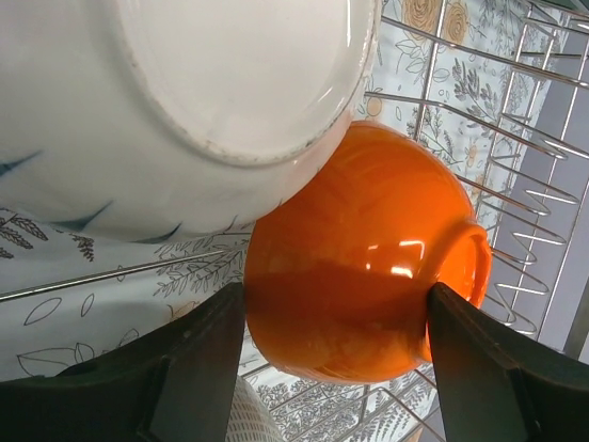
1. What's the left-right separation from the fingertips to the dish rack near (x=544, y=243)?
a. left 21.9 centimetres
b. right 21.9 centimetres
b
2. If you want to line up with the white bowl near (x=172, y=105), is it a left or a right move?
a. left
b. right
a
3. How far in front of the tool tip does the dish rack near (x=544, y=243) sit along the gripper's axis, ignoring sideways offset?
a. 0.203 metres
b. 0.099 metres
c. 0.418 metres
a
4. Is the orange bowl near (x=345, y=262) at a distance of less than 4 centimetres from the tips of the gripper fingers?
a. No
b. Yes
b
